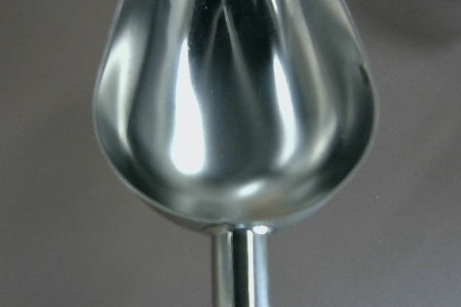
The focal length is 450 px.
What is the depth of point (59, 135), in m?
0.305
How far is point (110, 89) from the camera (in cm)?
14.0
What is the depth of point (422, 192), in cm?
32.2
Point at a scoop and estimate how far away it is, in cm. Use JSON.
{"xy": [235, 96], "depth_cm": 13.2}
